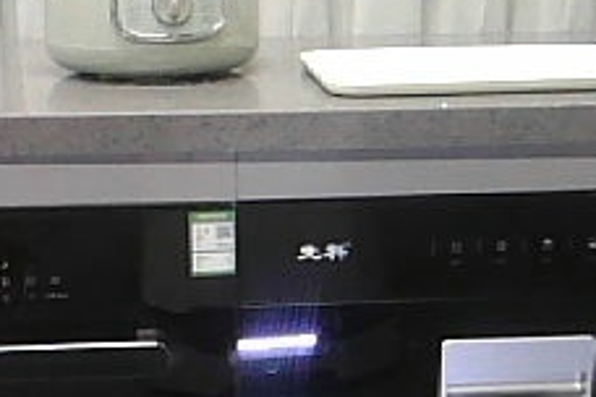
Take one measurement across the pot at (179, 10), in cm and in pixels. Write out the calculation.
Physical size ≈ 23.0 cm
Opposite edges: (45, 10), (257, 10)
Size in pixels = 257 - 45 = 212 px
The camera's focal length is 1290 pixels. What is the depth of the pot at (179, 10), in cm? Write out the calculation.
Depth = focal length * physical size / size in pixels = 1290 * 23.0 / 212 = 140.0 cm
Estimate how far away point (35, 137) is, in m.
1.225
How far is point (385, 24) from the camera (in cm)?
184.7
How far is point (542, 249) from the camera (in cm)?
131.6
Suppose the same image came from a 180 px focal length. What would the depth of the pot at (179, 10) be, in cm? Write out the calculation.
Depth = focal length * physical size / size in pixels = 180 * 23.0 / 212 = 19.5 cm
